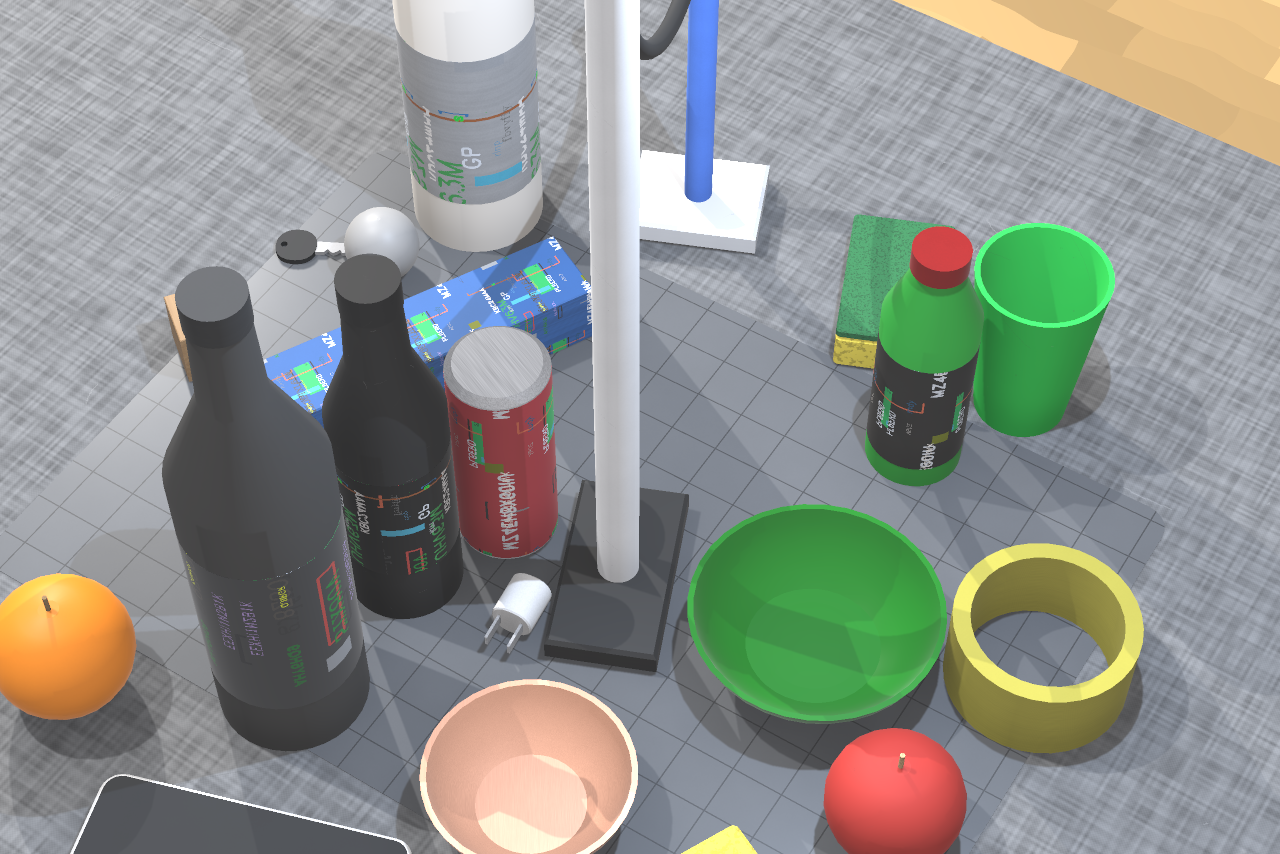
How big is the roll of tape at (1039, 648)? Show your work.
Actual span: about 10.5 cm
Edges: (1010, 747), (1070, 548)
Apparent span = sqrt((1070 - 1010)^2 + (747 - 548)^2) = 208 px
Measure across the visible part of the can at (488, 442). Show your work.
Actual span: about 5.1 cm
Edges: (452, 445), (554, 439)
Apparent span = sqrt((554 - 452)^2 + (445 - 439)^2) = 102 px
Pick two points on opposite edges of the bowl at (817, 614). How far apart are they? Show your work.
Actual span: about 12.9 cm
Edges: (687, 614), (946, 614)
Apparent span = 946 - 687 = 259 px
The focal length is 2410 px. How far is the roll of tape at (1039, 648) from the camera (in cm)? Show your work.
Distance = focal length * actual span / apparent span = 2410 * 10.5 / 208 = 121.7 cm
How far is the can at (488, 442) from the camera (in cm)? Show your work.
Distance = focal length * actual span / apparent span = 2410 * 5.1 / 102 = 120.5 cm
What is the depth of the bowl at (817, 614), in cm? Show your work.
Distance = focal length * actual span / apparent span = 2410 * 12.9 / 259 = 120.0 cm
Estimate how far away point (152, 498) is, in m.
1.289
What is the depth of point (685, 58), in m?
1.498
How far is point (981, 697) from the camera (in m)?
1.178
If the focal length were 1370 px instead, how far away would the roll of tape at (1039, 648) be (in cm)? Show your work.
Distance = focal length * actual span / apparent span = 1370 * 10.5 / 208 = 69.2 cm
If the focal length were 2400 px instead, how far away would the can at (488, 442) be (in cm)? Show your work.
Distance = focal length * actual span / apparent span = 2400 * 5.1 / 102 = 120.0 cm
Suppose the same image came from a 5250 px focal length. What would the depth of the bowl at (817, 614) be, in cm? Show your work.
Distance = focal length * actual span / apparent span = 5250 * 12.9 / 259 = 261.5 cm
